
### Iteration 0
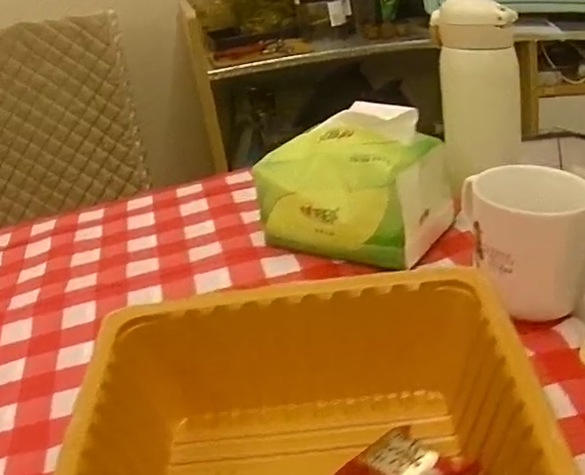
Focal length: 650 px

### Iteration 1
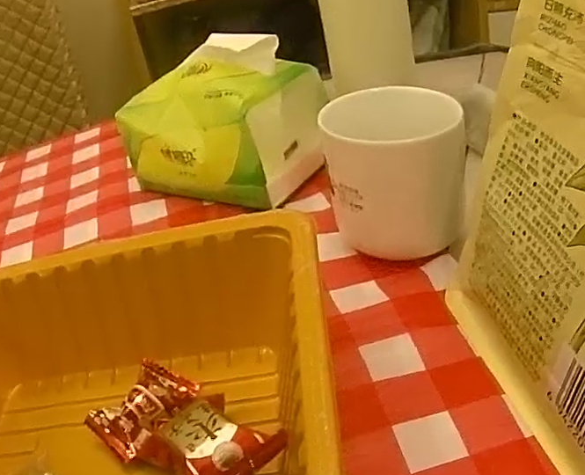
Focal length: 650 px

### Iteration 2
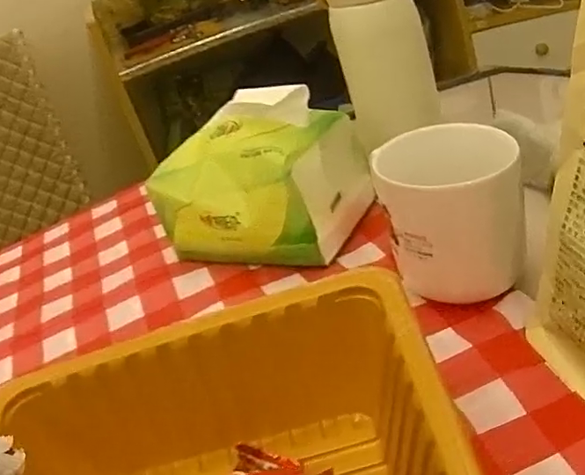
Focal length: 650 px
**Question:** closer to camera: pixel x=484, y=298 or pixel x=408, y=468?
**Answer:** Pixel x=408, y=468

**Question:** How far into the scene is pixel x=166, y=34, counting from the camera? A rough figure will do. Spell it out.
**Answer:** One thousand one hundred fourteen millimetres

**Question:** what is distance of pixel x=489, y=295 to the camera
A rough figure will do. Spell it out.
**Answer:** Three hundred sixty-five millimetres

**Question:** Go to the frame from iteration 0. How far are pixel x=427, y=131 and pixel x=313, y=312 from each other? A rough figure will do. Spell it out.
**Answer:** One thousand one hundred ninety-three millimetres

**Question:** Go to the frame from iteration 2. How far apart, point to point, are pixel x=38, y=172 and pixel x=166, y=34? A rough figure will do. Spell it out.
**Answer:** Three hundred sixty millimetres

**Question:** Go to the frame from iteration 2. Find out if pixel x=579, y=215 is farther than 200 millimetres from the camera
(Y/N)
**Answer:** Y

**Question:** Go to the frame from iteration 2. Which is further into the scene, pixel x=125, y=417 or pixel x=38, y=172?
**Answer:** Pixel x=38, y=172

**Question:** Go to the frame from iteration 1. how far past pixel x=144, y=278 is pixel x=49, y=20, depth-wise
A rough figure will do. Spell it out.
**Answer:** Eight hundred seventeen millimetres

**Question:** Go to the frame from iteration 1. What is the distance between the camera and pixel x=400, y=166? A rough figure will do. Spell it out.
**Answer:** Three hundred forty-eight millimetres

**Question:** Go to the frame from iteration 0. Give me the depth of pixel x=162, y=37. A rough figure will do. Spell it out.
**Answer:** One thousand three hundred seventy-nine millimetres

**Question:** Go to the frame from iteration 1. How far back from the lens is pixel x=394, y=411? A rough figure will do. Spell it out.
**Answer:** Two hundred ninety-six millimetres

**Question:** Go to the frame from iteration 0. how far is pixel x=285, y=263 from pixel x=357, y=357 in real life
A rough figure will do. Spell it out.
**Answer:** One hundred seventy-nine millimetres

